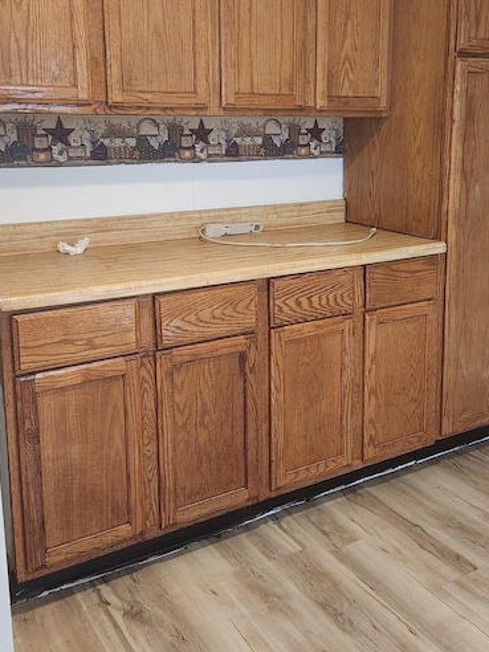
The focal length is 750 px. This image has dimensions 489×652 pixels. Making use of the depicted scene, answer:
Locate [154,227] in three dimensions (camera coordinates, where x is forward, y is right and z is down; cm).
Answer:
(282, -34, -37)

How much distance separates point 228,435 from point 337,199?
1263 mm

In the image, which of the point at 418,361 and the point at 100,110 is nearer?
the point at 100,110

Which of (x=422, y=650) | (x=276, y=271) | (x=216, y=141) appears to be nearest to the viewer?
(x=422, y=650)

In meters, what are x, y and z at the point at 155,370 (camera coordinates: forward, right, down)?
(2.33, -0.27, 0.13)

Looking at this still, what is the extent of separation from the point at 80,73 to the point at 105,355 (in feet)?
2.85

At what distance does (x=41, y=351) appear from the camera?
7.00 ft

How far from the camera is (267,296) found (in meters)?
2.47

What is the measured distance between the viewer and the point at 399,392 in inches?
113

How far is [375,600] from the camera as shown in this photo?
7.45 feet

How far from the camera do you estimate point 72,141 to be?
261cm

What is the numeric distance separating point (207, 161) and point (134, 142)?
1.00ft

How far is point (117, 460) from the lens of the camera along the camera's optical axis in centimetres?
233

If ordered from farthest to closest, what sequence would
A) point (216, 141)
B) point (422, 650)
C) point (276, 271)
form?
point (216, 141), point (276, 271), point (422, 650)

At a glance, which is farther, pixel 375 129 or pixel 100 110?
pixel 375 129

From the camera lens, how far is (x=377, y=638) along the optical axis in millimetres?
2126

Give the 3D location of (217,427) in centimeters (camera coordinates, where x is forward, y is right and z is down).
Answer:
(249, -8, 32)

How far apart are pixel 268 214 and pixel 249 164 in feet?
0.71

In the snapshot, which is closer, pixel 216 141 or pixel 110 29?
pixel 110 29

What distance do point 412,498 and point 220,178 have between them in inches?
56.0

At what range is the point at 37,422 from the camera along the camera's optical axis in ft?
7.14

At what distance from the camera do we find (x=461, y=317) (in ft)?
9.50

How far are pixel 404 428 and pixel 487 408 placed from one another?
1.39ft
